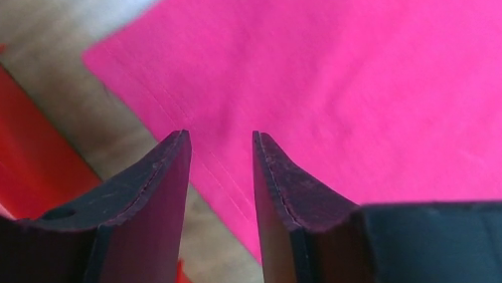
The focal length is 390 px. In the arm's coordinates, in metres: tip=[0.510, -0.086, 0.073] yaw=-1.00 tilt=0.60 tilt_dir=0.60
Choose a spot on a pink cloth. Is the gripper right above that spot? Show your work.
Pink cloth: pixel (373, 31)
Spot straight below the gripper: (225, 100)
Offset right in the image ≈ 0.071 m
Offset up in the image ≈ 0.034 m
Image right, in the arm's axes = (cos(yaw), sin(yaw)) = (cos(-1.00), sin(-1.00)) = (0.540, -0.841)
Image up, in the arm's axes = (-sin(yaw), cos(yaw)) = (0.841, 0.540)
Move = offset right × image right + offset up × image up = 0.071 × (0.540, -0.841) + 0.034 × (0.841, 0.540) = (0.067, -0.041) m
Target = tip + move = (0.510, -0.086) + (0.067, -0.041) = (0.577, -0.127) m
Distance to move = √(0.067² + (-0.041)²) = 0.079 m
Lined up (within 0.02 m)? 0.079 ≥ 0.02, so no
